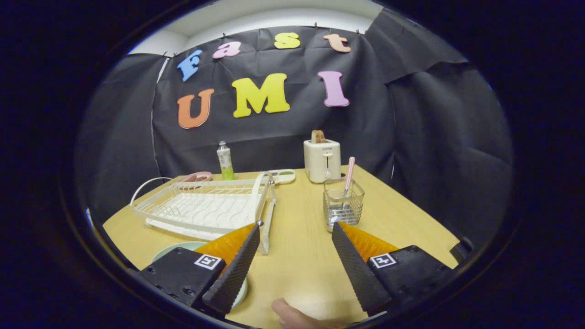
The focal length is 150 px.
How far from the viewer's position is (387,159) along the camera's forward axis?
884mm

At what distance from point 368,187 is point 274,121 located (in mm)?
643

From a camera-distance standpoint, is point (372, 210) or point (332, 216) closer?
point (332, 216)

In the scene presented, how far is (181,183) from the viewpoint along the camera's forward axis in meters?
0.428

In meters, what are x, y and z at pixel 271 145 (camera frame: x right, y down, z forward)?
(-0.149, -0.156, 0.847)

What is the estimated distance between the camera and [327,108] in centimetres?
80.5

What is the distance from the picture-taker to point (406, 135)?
0.705 m

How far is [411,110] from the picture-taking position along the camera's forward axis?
594 mm

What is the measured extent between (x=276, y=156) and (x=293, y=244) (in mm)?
677

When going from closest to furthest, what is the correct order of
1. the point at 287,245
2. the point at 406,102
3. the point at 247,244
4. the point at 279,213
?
1. the point at 247,244
2. the point at 287,245
3. the point at 279,213
4. the point at 406,102

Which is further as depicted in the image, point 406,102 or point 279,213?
point 406,102

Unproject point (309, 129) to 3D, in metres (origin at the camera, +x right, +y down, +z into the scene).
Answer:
(0.073, -0.260, 0.835)

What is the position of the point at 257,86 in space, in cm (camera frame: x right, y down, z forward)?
(-24.4, -57.7, 75.0)

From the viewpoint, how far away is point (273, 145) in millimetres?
849

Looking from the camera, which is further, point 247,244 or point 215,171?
point 215,171

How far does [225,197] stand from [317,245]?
13.62 inches

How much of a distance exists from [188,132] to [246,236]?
101.1 cm

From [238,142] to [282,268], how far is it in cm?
81.5

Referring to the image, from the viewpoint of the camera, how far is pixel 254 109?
790mm

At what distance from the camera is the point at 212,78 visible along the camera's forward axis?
693mm

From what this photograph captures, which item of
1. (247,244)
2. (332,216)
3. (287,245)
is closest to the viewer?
(247,244)

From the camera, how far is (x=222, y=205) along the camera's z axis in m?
0.393

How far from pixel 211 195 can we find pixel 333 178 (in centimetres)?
45.3
